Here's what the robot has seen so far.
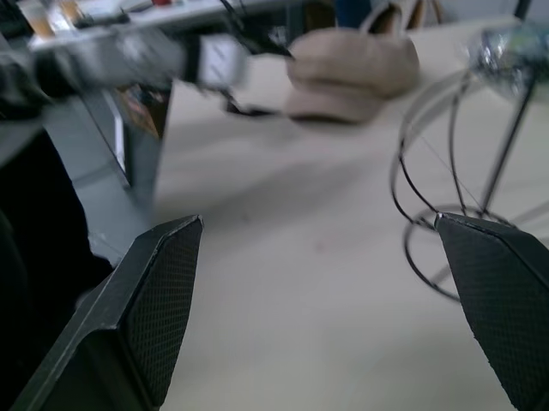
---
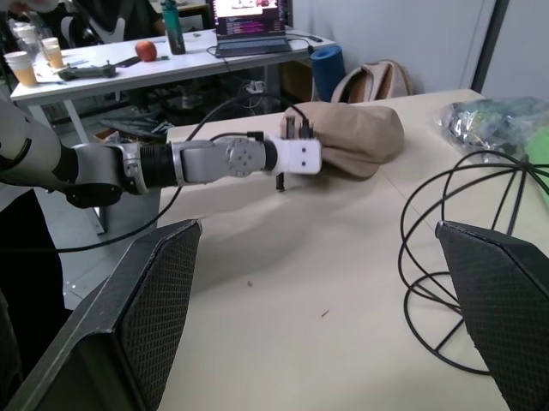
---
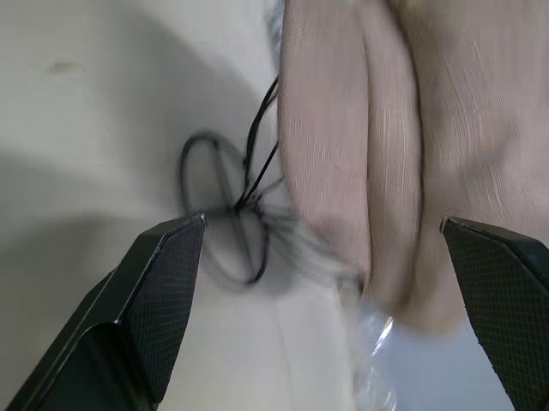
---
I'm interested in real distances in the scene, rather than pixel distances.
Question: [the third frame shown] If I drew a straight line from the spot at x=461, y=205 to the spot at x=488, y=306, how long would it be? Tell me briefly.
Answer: Approximately 0.064 metres.

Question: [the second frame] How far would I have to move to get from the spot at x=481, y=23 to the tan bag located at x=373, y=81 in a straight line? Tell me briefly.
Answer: ~0.348 metres

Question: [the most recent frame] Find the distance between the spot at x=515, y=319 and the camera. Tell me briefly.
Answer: The depth is 0.071 metres.

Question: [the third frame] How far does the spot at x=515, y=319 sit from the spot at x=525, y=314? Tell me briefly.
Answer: Roughly 0.004 metres.

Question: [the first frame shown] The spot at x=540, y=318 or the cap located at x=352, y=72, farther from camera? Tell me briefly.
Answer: The more distant is the cap located at x=352, y=72.

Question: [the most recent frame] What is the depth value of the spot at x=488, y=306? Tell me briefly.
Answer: Estimated at 0.080 metres.

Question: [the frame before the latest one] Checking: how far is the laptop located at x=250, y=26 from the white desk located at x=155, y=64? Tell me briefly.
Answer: Close to 0.386 metres.

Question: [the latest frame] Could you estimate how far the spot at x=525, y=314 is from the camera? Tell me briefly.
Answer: I'd estimate 0.068 metres.

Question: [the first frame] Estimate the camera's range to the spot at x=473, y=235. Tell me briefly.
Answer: 0.084 metres or so.

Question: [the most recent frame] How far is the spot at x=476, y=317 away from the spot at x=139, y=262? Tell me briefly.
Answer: roughly 0.083 metres

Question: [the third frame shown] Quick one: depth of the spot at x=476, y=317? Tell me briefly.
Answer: It's about 0.086 metres away.

